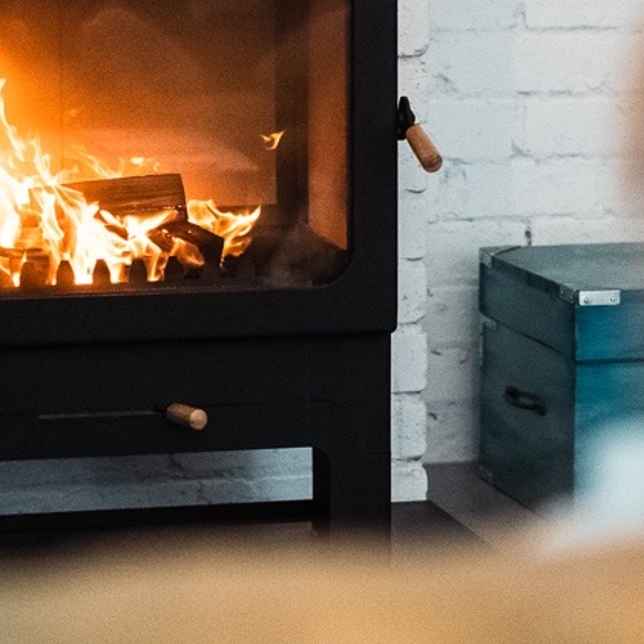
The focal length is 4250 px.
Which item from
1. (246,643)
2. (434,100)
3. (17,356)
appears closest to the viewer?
(246,643)

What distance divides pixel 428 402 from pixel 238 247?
118 cm

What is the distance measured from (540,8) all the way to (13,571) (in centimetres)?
135

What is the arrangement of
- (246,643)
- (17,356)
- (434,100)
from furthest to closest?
(434,100) → (17,356) → (246,643)

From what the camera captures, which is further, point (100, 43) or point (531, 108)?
point (531, 108)

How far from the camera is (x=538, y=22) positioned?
606cm

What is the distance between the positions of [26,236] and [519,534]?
85cm

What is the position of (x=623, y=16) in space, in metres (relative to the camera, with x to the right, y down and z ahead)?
(0.43, -0.44, 6.12)

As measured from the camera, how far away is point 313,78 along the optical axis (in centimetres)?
506

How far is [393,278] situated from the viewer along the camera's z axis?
499 centimetres

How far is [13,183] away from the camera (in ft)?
16.4

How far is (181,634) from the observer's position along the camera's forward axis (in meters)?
1.00

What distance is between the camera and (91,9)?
16.4 feet

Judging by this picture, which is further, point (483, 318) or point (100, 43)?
point (483, 318)

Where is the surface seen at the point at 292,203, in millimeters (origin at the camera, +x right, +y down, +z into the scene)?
(-36, -144, 5157)

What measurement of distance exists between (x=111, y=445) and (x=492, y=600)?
397cm

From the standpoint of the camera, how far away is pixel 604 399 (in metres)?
5.55

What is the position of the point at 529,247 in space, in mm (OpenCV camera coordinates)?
(299, -107, 6115)

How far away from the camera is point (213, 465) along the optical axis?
5706 millimetres

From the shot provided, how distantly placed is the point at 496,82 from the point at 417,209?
45 cm

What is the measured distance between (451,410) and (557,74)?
0.53 metres

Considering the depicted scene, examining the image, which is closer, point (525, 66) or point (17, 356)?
point (17, 356)

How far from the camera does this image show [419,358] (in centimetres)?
576
